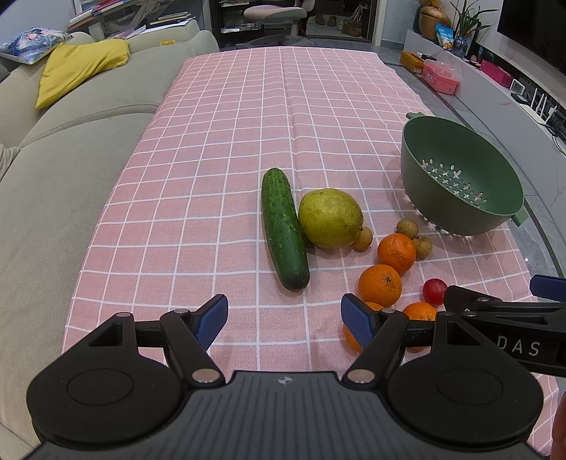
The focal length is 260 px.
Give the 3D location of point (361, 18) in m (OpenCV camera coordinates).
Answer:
(0.935, -2.663, 2.326)

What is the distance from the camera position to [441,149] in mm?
360

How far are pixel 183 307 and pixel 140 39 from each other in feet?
4.67

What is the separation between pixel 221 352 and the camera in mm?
228

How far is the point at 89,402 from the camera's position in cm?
4.0

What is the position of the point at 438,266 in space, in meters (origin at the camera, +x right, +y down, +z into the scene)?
(0.185, 0.038, 0.278)

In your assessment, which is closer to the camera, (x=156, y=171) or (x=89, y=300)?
(x=89, y=300)

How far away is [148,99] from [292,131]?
43.7 cm

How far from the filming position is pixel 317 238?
0.26 m

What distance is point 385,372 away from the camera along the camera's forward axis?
0.06 m

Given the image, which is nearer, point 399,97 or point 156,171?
point 156,171

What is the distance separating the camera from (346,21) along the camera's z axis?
2436 millimetres

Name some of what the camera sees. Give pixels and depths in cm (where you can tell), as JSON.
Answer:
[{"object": "yellow cushion", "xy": [81, 69]}, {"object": "cloth", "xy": [265, 105], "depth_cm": 47.7}, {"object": "cucumber", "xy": [284, 229], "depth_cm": 26.4}, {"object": "red tomato", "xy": [435, 292], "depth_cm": 24.0}, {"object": "empty green colander", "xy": [495, 155], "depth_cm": 30.0}, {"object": "grey sofa", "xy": [70, 142], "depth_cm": 45.4}]

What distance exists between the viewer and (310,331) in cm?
24.1

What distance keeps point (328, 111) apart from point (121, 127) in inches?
17.81

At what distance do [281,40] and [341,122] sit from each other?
2.00 metres

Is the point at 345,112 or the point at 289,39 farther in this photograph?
the point at 289,39

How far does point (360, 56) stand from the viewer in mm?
711
